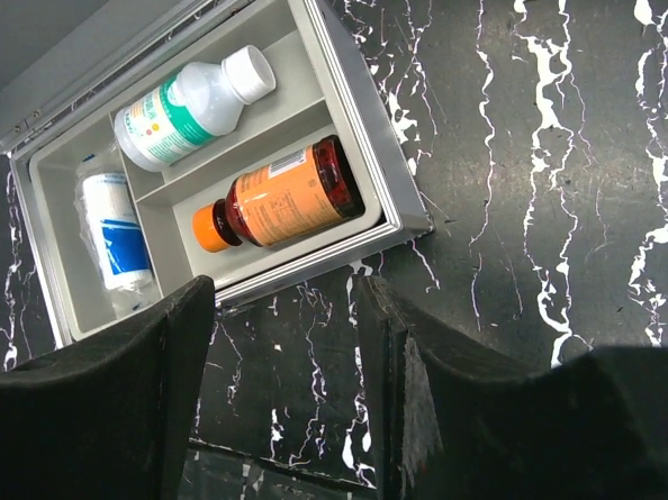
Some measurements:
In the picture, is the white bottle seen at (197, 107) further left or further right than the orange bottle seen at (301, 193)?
left
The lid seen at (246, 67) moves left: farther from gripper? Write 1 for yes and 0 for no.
1
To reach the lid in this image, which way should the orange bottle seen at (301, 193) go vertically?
up
